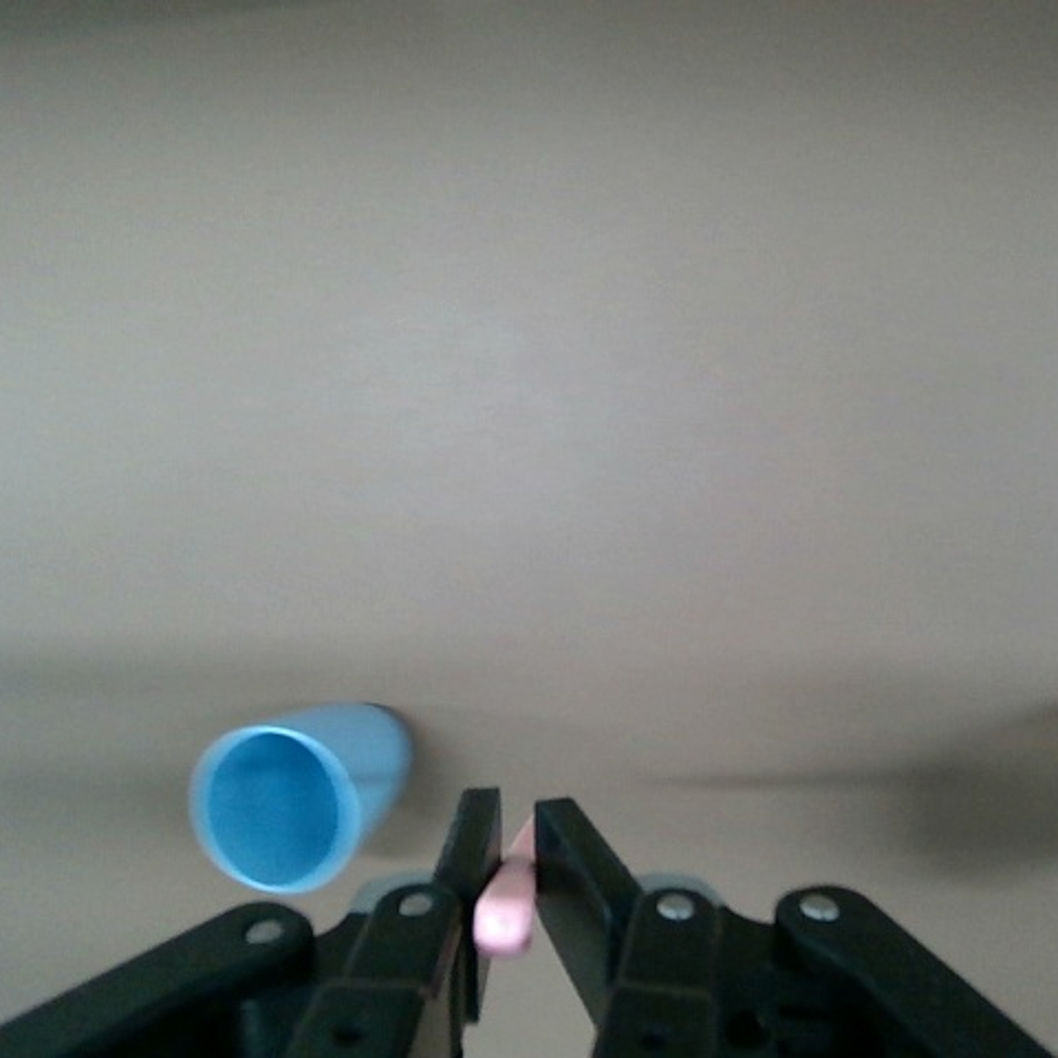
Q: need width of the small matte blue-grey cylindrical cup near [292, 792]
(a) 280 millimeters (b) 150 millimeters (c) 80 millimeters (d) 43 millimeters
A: (c)
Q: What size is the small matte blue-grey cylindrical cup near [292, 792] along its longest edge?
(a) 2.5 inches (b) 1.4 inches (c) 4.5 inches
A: (c)
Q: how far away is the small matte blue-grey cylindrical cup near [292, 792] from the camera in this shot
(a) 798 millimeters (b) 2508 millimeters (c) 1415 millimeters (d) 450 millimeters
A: (d)
